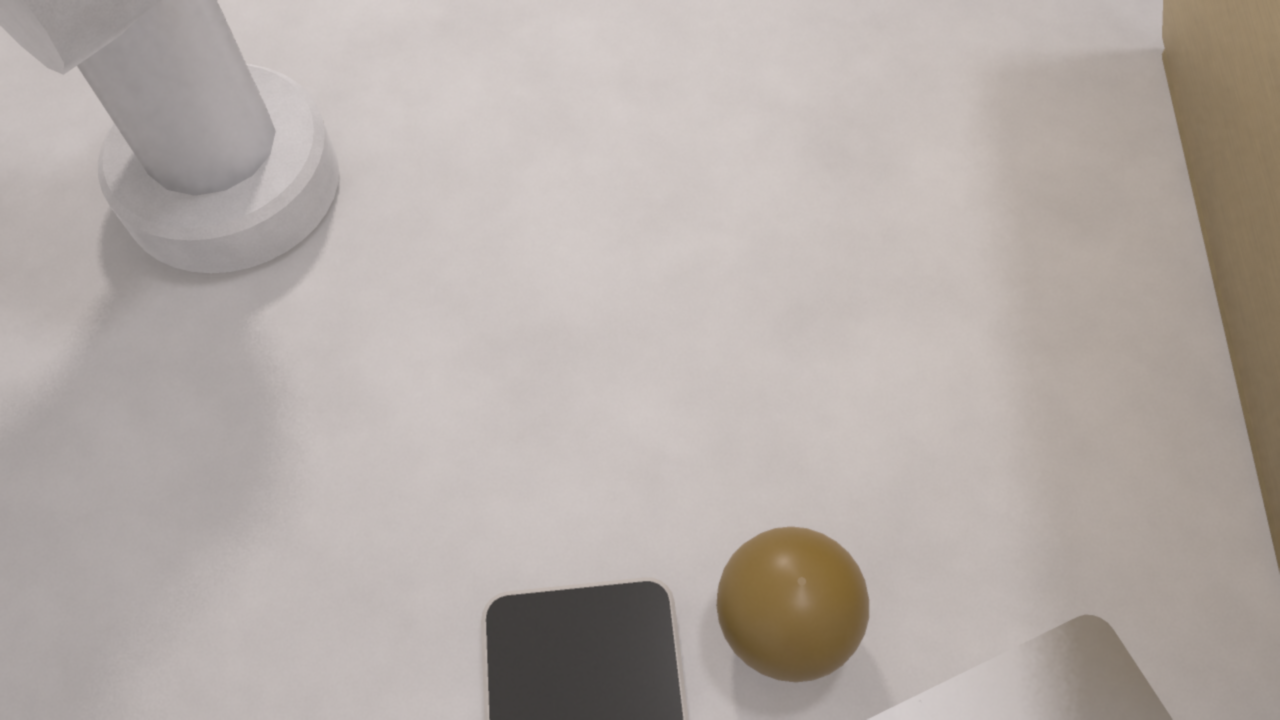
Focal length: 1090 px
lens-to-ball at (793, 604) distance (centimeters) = 37.9
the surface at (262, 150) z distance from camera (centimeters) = 49.3
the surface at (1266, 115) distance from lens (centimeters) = 35.7
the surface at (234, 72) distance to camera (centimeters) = 45.6
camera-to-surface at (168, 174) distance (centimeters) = 47.8
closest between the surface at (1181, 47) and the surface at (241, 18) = surface at (1181, 47)
